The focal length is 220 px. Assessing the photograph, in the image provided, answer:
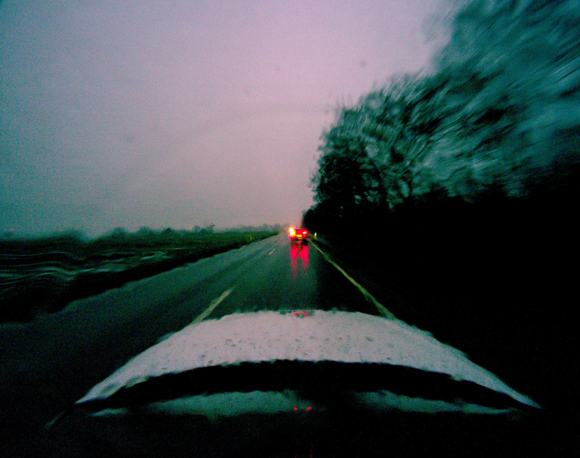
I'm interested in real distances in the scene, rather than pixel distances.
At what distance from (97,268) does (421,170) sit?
79.9 ft

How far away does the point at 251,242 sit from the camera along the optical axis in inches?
1123

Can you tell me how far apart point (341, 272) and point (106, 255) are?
3059cm

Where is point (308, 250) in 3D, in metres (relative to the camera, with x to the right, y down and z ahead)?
(1.41, 2.22, 21.24)

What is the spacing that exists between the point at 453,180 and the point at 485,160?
3181 millimetres

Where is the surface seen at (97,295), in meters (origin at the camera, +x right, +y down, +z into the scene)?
(-5.13, 1.76, 5.68)

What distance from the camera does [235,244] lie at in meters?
24.5

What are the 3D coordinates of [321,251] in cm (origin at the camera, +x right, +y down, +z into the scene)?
(180, 158, 1442)

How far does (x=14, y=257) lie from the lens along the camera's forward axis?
1106 inches

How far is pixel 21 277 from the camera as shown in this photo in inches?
579

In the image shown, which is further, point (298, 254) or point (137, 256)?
point (137, 256)

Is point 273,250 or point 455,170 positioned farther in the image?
point 273,250

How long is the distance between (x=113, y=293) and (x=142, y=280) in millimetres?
1479

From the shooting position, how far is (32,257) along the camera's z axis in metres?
27.3

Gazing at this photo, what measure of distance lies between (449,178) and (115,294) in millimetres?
15831

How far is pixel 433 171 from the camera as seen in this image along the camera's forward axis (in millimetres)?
12335

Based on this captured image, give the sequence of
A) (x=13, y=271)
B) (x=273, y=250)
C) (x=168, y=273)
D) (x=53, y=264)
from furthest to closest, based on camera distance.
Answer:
(x=53, y=264) > (x=13, y=271) > (x=273, y=250) > (x=168, y=273)

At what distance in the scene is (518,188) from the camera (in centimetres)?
795

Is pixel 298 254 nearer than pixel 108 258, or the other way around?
pixel 298 254

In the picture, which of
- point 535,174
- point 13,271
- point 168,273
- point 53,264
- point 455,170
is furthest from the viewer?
point 53,264

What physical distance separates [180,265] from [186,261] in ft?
4.55

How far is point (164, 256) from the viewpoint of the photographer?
78.3ft

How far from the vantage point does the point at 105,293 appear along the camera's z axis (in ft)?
19.4
